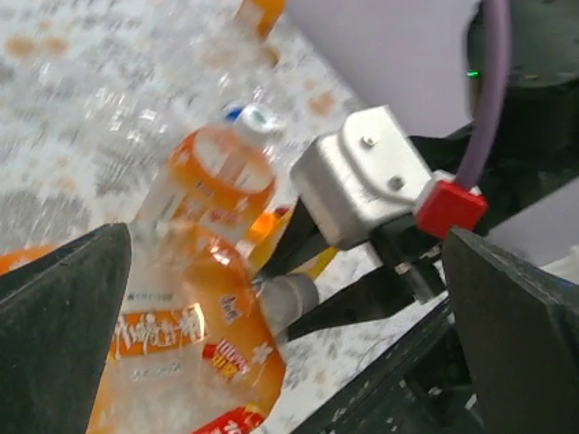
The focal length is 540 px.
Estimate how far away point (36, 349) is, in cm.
9.6
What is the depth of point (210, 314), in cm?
28.0
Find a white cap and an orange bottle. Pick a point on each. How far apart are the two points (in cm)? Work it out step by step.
White cap: pixel (258, 126), depth ≈ 42.6 cm
Orange bottle: pixel (262, 10), depth ≈ 85.2 cm
Difference across the image ≈ 22.3 cm
Depth difference = 85.2 - 42.6 = 42.6 cm
Total distance = √(difference across the image² + depth difference²) = √(22.3² + 42.6²) = 48.1 cm
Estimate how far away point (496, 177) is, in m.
0.274
